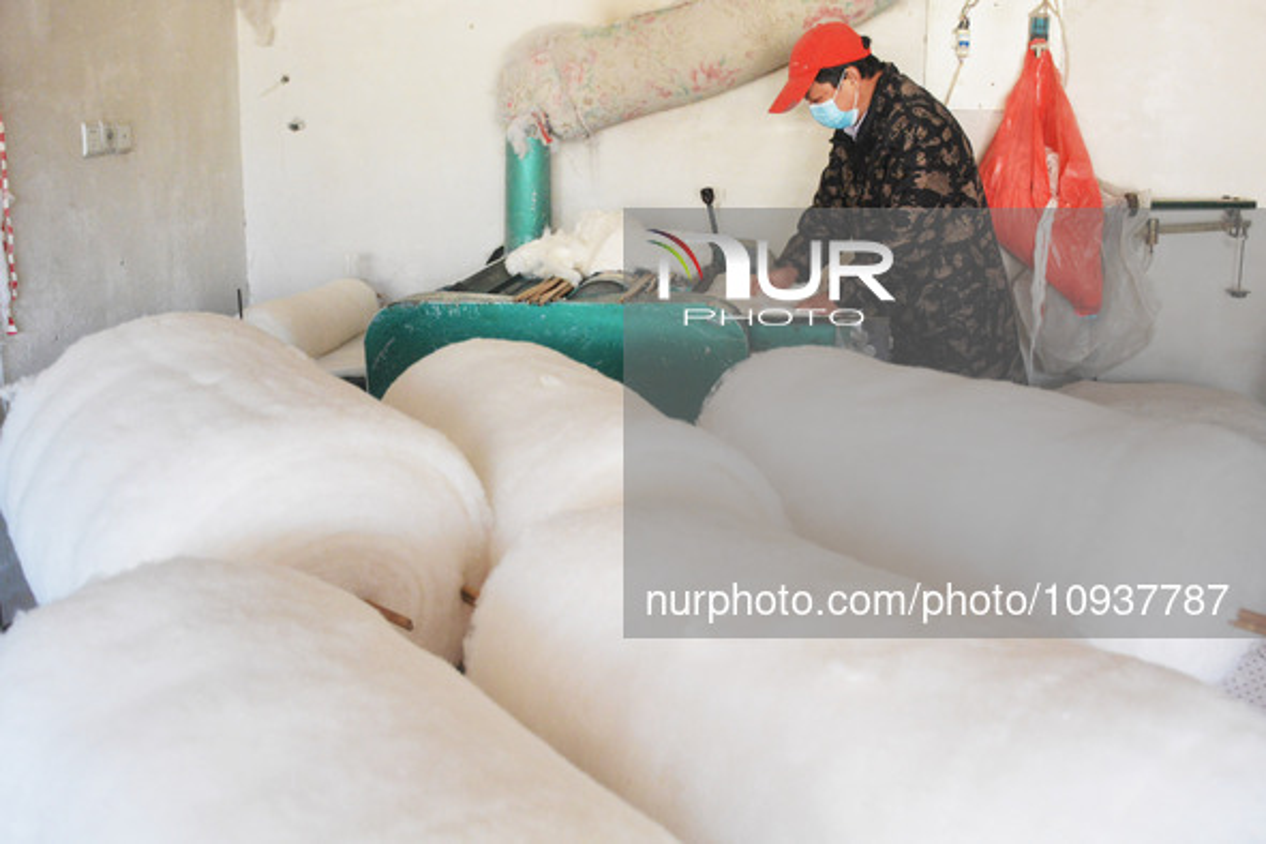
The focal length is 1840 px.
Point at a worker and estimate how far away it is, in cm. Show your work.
Position in the image: (902, 208)
Opposite edges: (817, 28), (980, 375)
Span in the image = sqrt((980 - 817)**2 + (375 - 28)**2) = 383 px
Physical span ~ 86.1 cm
Depth = focal length * physical span / span in the image = 1840 * 86.1 / 383 = 413.6 cm
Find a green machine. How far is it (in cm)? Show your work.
Position in the image: (588, 335)
Opposite edges: (373, 322), (832, 343)
Span in the image = sqrt((832 - 373)**2 + (343 - 322)**2) = 459 px
Physical span ~ 94.8 cm
Depth = focal length * physical span / span in the image = 1840 * 94.8 / 459 = 380.0 cm
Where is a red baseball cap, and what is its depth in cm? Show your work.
Position in the image: (817, 58)
Opposite edges: (770, 108), (851, 26)
Span in the image = sqrt((851 - 770)**2 + (108 - 26)**2) = 115 px
Physical span ~ 26.1 cm
Depth = focal length * physical span / span in the image = 1840 * 26.1 / 115 = 417.6 cm
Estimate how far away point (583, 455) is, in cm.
262.4
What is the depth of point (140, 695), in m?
2.188
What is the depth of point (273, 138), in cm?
567.9
